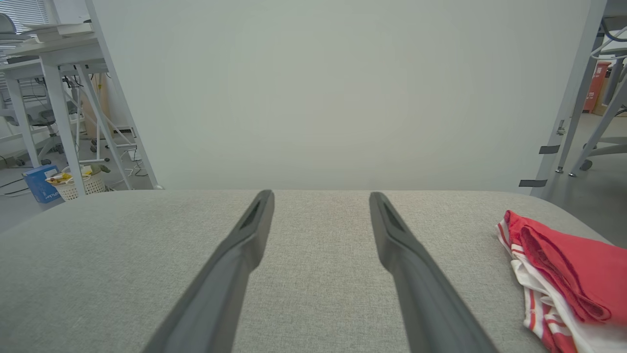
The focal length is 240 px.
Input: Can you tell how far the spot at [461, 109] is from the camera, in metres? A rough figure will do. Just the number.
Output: 0.57
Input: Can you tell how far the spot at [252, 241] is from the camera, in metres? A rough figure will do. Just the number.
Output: 0.08
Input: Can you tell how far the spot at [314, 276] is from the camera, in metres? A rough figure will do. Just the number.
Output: 0.28
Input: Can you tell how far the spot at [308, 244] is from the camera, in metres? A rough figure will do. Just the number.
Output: 0.33
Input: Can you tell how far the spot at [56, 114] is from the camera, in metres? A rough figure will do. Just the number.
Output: 1.00
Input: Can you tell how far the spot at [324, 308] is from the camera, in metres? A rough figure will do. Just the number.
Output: 0.24
